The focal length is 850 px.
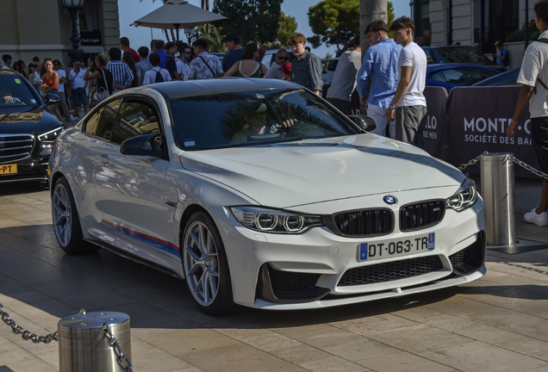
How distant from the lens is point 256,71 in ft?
41.3

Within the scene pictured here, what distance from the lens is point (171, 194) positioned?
5.90 m

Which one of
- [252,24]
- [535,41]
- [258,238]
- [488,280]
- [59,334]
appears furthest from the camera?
[252,24]

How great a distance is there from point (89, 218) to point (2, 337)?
7.03 ft

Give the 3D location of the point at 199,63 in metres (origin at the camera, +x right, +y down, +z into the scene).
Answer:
(-1.28, -2.11, 14.61)

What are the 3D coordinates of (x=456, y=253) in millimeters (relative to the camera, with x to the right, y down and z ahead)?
(1212, 450, 5664)

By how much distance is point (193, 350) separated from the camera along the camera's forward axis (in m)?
4.89

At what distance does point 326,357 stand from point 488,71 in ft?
47.9

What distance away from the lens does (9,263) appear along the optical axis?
768cm

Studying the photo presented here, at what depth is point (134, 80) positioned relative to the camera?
16391 mm

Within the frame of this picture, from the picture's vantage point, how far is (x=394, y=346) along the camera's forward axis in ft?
15.7

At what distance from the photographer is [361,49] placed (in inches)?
462

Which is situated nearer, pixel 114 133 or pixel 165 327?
pixel 165 327

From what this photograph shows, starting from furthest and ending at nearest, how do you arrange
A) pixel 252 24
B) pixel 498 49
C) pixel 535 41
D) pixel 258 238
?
pixel 252 24 → pixel 498 49 → pixel 535 41 → pixel 258 238

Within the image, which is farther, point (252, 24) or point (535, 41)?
point (252, 24)

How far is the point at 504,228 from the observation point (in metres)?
7.34

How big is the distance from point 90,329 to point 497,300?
311cm

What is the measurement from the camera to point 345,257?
511 centimetres

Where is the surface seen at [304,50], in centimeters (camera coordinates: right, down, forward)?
(42, -188, 1180)

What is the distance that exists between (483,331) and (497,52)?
93.5 ft

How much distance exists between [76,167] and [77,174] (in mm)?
93

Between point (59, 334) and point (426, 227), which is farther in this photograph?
point (426, 227)

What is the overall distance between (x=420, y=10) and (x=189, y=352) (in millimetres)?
41008
